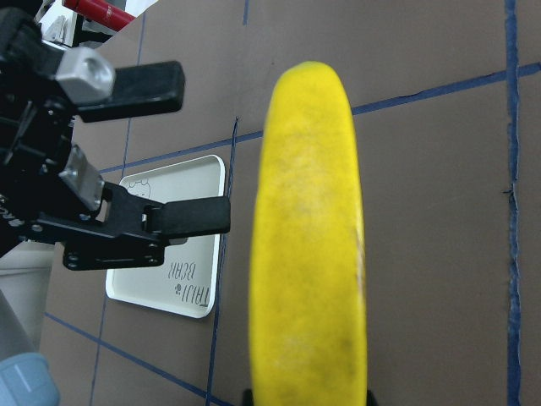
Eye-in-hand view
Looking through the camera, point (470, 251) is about 0.364 metres away.
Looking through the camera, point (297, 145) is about 0.131 metres away.
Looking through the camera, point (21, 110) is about 0.191 metres away.
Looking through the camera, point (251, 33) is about 0.654 metres away.
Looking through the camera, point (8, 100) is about 0.188 metres away.
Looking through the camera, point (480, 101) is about 0.378 metres away.
